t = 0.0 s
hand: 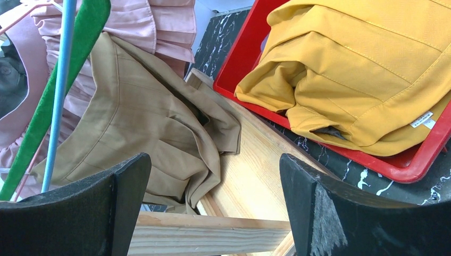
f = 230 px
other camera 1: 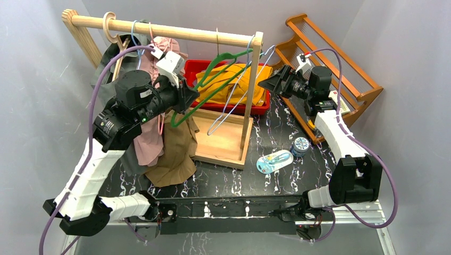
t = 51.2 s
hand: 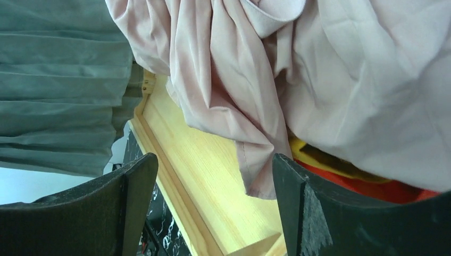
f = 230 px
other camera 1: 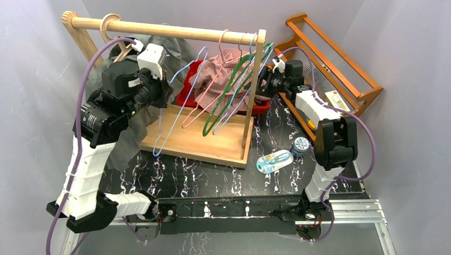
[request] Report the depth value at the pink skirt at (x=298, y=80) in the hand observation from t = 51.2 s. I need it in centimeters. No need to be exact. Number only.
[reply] 17
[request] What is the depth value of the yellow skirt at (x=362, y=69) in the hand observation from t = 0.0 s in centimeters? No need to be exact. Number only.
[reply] 28
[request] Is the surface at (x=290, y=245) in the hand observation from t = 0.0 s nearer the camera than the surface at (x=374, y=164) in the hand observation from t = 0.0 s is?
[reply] no
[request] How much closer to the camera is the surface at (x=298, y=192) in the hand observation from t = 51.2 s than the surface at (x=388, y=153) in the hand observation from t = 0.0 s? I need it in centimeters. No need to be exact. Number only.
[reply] 18
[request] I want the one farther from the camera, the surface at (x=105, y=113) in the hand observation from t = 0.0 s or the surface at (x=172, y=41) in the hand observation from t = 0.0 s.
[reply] surface at (x=172, y=41) in the hand observation from t = 0.0 s
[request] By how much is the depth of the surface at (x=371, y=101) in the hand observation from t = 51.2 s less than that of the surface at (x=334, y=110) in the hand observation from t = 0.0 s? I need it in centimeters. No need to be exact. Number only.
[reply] 22
